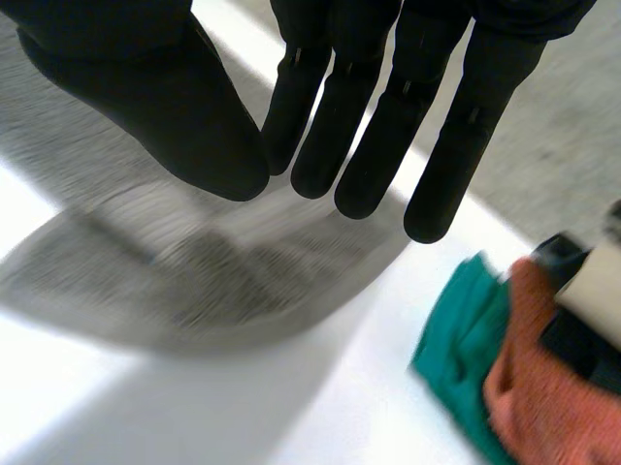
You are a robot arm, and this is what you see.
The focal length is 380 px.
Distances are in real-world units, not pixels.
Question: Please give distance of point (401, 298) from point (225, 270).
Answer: 147 millimetres

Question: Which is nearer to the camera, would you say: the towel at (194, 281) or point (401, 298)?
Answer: the towel at (194, 281)

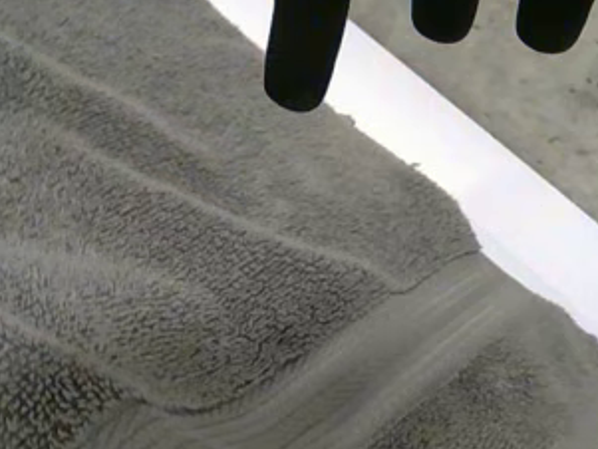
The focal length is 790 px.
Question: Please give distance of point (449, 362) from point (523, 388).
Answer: 40 millimetres

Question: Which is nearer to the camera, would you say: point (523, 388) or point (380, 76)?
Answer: point (523, 388)

